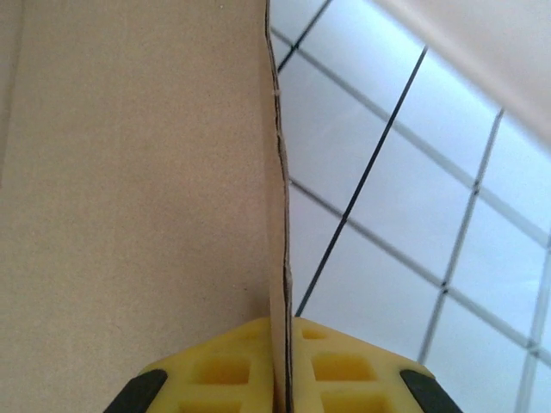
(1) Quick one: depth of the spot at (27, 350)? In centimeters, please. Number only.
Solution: 16.1
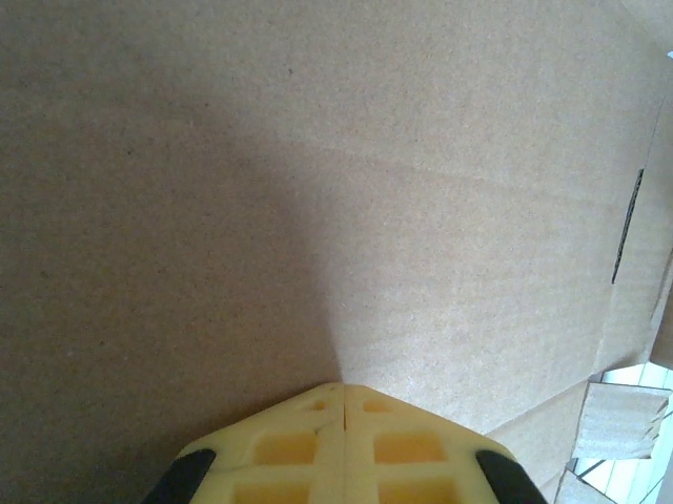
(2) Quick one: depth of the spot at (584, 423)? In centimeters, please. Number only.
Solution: 23.3
